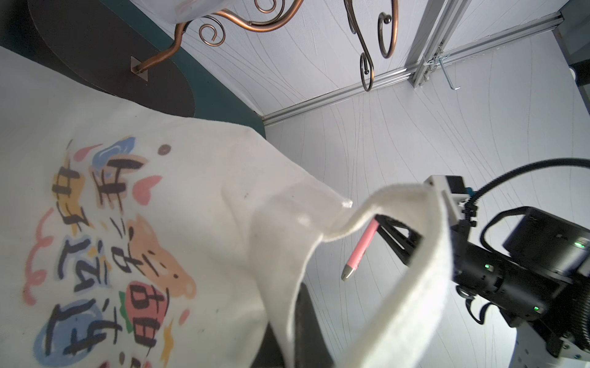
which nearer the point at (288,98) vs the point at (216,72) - The point at (216,72).
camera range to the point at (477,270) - 9.2 in.
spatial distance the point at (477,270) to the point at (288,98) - 26.3 in.
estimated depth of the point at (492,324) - 22.0 in.
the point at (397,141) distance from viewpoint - 27.5 in.
